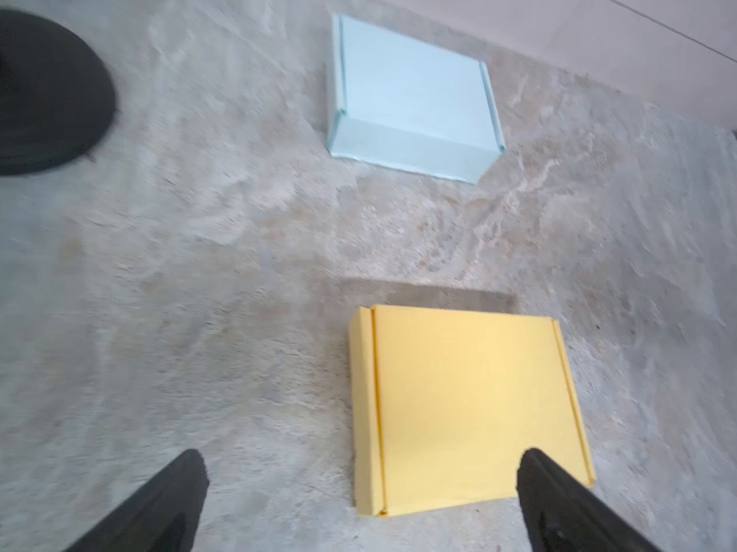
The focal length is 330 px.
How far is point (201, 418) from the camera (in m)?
0.188
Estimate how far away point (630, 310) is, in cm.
33.6
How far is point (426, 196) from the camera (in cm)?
29.6
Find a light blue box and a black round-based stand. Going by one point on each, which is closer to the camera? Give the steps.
Light blue box: pixel (414, 119), depth ≈ 26.4 cm
Black round-based stand: pixel (11, 86), depth ≈ 19.6 cm
Compare the depths: 19.6 < 26.4
Closer to the camera: black round-based stand
